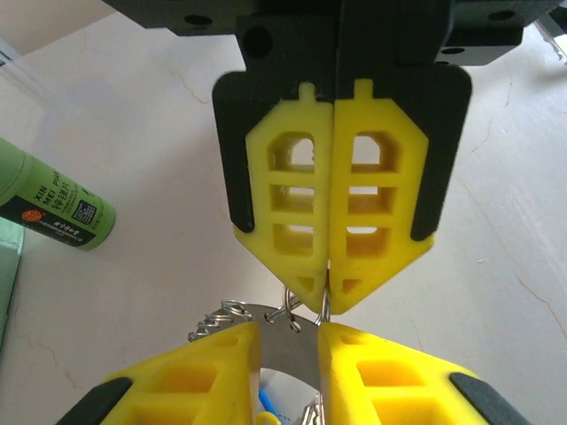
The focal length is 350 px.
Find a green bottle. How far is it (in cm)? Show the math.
Position in the image: (42, 199)
Edge pixels: (29, 228), (61, 175)
Span in pixels = sqrt((61 - 29)**2 + (228 - 175)**2) = 62 px
Real span ~ 4.7 cm
Distance from the camera = focal length * real span / span in pixels = 350 * 4.7 / 62 = 26.5 cm
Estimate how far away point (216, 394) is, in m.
0.061
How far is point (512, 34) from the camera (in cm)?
9.5
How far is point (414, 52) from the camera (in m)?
0.064
